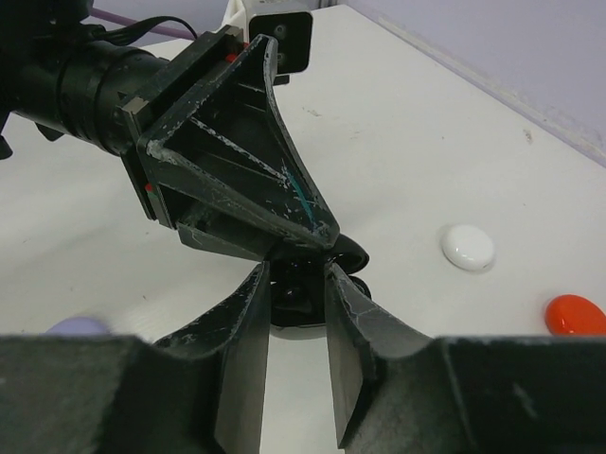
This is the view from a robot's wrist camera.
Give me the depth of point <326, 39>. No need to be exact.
62cm
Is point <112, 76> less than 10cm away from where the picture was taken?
no
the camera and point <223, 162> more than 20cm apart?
no
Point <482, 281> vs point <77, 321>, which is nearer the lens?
point <77, 321>
